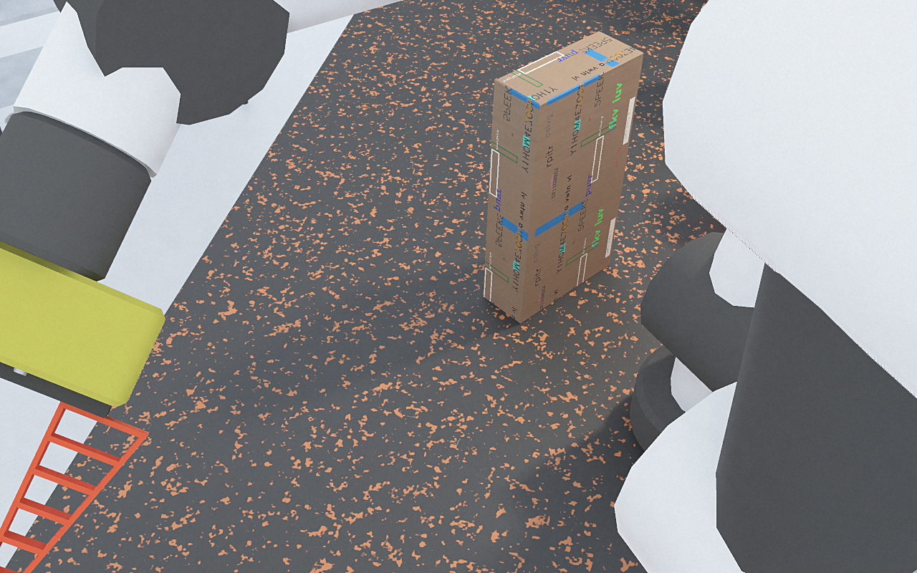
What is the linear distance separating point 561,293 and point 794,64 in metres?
0.490

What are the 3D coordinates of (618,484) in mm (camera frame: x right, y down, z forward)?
(98, 122, 616)

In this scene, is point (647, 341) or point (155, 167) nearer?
point (155, 167)

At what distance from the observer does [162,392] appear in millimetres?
664

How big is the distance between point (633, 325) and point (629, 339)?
1.5 cm

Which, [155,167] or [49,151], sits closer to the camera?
[49,151]

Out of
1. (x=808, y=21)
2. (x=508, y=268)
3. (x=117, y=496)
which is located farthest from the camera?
(x=508, y=268)

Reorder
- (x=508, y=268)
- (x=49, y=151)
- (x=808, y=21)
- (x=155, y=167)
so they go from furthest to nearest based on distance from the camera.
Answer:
(x=508, y=268), (x=155, y=167), (x=49, y=151), (x=808, y=21)

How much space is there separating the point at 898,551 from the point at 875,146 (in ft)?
0.544

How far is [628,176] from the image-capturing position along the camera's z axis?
33.76 inches

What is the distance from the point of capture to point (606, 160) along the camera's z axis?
685mm

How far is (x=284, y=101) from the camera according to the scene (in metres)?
2.506

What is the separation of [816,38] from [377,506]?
0.423 metres

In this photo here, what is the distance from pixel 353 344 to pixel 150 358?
0.138 meters

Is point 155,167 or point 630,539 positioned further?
point 630,539

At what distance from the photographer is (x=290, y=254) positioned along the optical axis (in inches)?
30.36

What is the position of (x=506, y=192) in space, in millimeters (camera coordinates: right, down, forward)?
(31, -62, 661)

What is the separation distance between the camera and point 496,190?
66.8 cm

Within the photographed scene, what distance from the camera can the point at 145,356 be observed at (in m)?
0.388

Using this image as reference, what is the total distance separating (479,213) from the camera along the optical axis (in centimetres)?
81.4

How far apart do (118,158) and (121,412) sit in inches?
12.23

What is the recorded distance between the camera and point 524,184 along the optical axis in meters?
0.643

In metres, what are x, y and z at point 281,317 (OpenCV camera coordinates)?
(-0.126, 0.022, 0.719)
